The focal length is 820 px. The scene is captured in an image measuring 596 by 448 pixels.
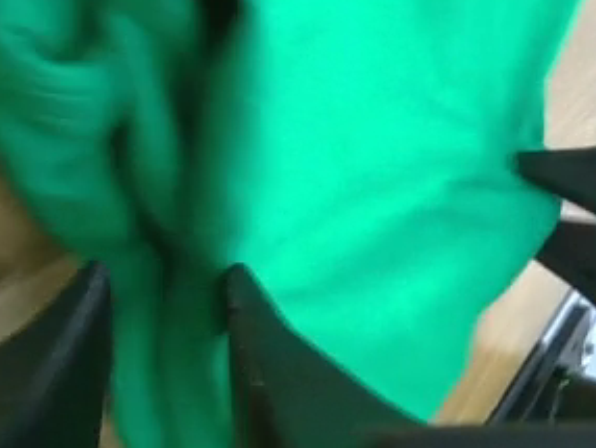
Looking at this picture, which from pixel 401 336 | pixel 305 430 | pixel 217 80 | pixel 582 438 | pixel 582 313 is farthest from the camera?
pixel 582 313

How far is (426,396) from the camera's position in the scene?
249 mm

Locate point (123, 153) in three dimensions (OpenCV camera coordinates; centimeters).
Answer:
(-3.3, -1.3, 15.1)

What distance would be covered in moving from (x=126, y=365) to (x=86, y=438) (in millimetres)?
62

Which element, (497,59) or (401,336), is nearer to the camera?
(401,336)

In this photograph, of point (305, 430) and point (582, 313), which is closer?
point (305, 430)

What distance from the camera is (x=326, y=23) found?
0.172m

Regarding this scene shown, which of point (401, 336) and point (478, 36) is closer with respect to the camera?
point (401, 336)

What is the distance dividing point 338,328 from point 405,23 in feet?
0.277

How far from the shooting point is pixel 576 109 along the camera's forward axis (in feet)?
1.743

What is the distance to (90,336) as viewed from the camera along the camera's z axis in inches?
4.65

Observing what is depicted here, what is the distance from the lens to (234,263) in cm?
15.5

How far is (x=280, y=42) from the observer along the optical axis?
5.84 inches

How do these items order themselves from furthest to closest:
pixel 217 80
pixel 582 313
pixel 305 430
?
pixel 582 313 → pixel 217 80 → pixel 305 430

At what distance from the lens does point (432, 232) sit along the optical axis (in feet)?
0.829

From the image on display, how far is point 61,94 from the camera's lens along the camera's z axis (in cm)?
13.4

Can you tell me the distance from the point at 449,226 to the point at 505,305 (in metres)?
0.223

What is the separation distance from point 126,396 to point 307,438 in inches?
4.52

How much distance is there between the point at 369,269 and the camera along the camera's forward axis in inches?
8.78

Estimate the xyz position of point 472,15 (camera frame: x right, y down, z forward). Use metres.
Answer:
(0.052, -0.063, 0.251)

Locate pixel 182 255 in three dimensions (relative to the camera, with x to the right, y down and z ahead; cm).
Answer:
(-2.3, 0.6, 15.9)

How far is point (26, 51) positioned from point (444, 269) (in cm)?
15.4
